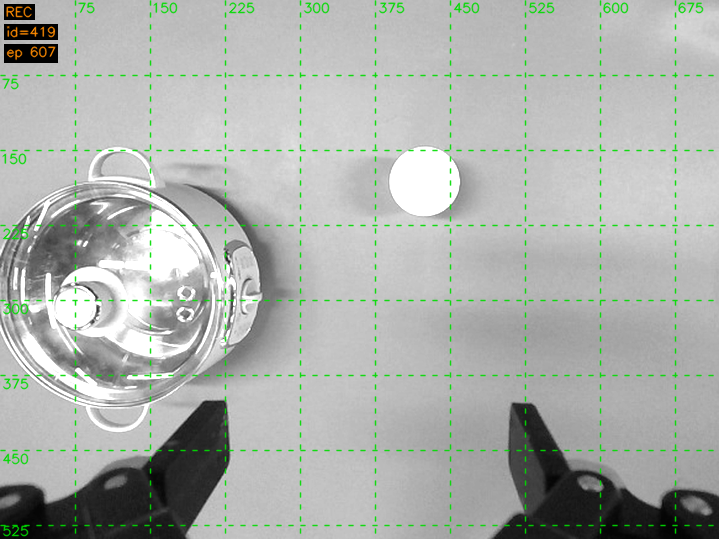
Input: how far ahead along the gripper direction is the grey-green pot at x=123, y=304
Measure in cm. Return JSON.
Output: {"value_cm": 30.8}
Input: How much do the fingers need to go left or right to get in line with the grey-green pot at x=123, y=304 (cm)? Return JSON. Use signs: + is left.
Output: {"left_cm": 26.4}
